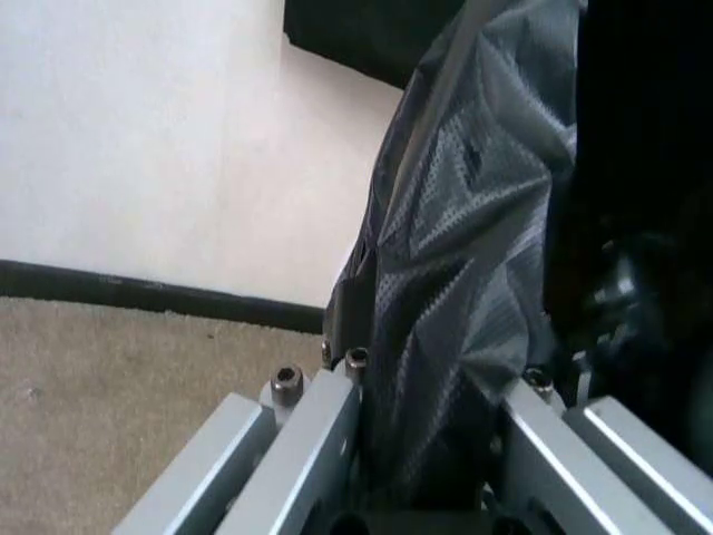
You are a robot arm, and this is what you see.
**Estimate how far from the lens pixel 140,307 is. Measure in metres.**
0.606 m

**What's the z-distance of pixel 199,382 from the camera? Measure in metres.**
0.579 m

**Am I right that pixel 252,301 is closer to the camera than pixel 46,171, or not?**
no

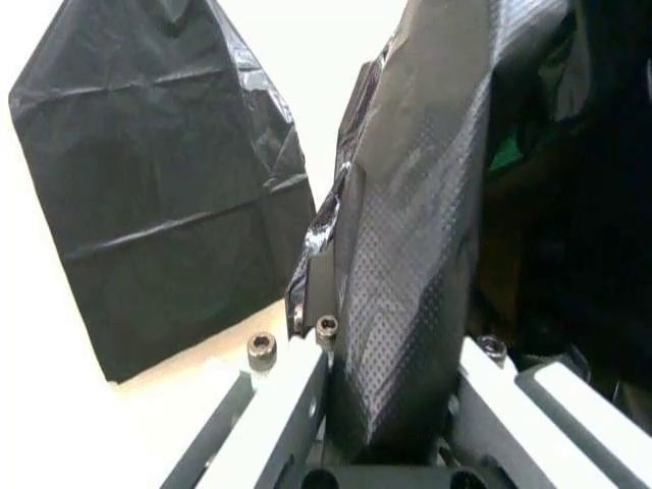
**Estimate how far from the lens pixel 450,373 is. Measure in metres.**
0.076 m

**What's the z-distance of pixel 163,68 from the camera? Measure in metres.**
0.363 m

**Am I right that pixel 346,39 is closer to the camera than pixel 170,197, or not?**
no

